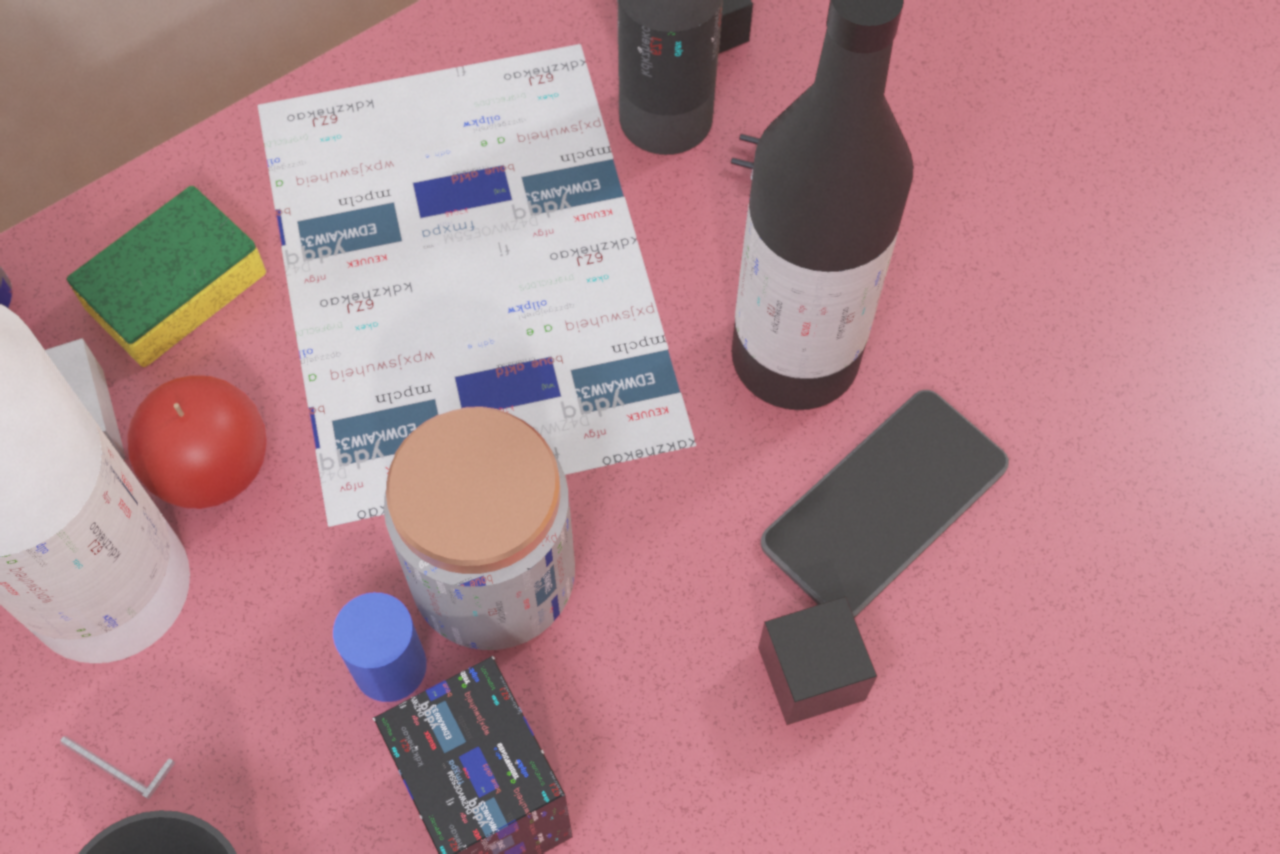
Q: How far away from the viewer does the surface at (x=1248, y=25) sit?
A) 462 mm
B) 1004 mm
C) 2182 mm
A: B) 1004 mm
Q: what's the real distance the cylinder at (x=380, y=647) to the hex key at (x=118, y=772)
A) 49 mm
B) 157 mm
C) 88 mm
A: B) 157 mm
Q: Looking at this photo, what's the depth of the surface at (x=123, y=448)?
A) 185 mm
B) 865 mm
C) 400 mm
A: B) 865 mm
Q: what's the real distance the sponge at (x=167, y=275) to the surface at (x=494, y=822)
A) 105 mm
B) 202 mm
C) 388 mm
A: C) 388 mm
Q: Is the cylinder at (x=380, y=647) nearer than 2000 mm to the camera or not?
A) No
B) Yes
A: B) Yes
